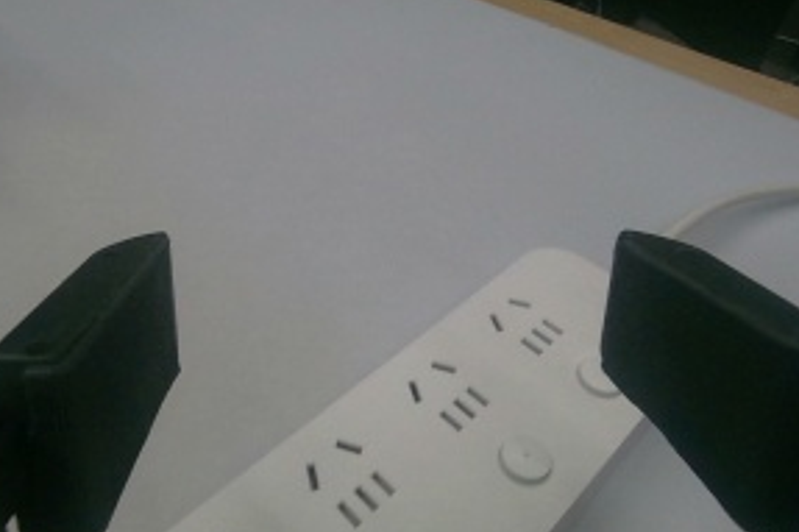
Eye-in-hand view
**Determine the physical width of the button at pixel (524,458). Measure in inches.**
0.6 inches

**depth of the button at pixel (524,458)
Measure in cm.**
17.1 centimetres

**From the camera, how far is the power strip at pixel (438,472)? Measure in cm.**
16.9 centimetres

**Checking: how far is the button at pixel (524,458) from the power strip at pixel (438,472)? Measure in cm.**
2.5 centimetres

